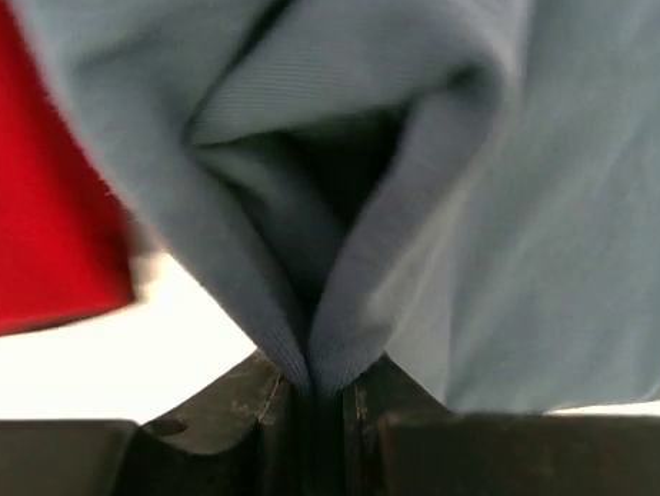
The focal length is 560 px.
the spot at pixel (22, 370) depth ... 33.1 cm
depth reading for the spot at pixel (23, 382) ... 33.4 cm
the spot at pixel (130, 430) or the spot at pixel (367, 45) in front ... the spot at pixel (130, 430)
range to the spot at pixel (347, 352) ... 9.7 cm
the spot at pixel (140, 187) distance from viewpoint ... 9.7 cm
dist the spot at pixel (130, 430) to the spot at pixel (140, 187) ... 6.4 cm
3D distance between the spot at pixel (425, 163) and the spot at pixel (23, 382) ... 32.0 cm
